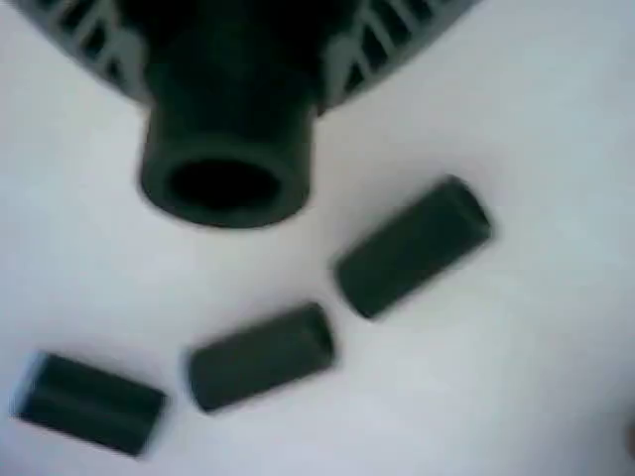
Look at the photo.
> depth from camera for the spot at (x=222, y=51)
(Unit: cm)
approximately 5.2 centimeters
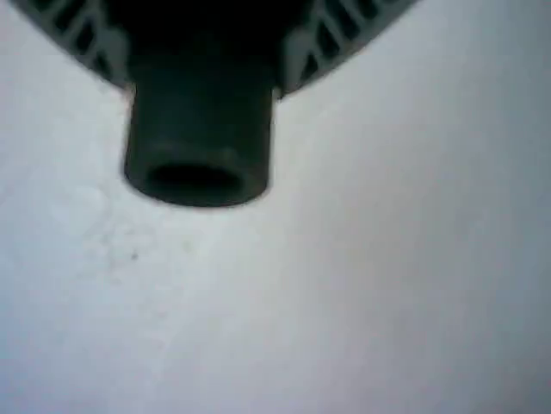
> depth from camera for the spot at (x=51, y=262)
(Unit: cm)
approximately 23.0 centimeters
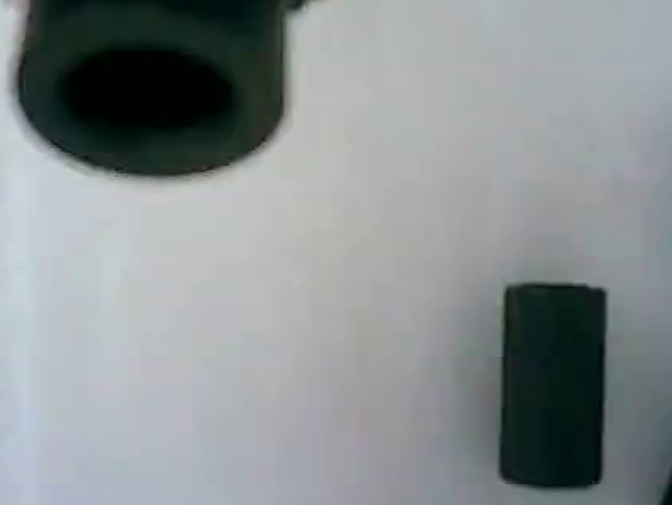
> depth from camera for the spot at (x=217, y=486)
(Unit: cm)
approximately 29.3 centimeters
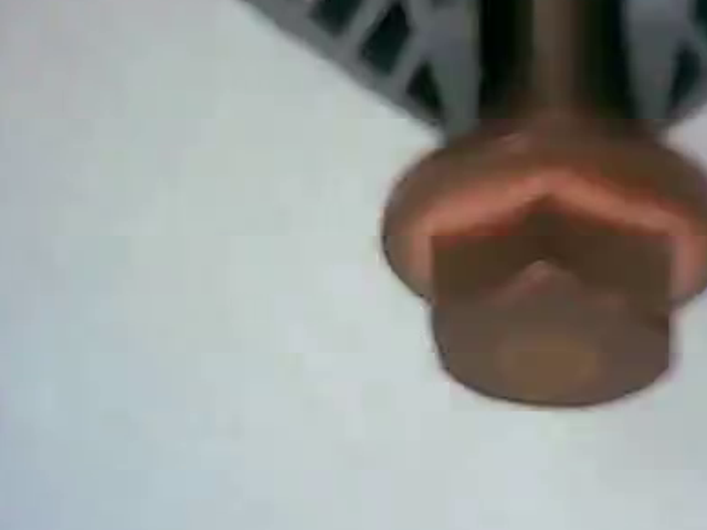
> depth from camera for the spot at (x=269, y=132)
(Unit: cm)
approximately 14.4 centimeters
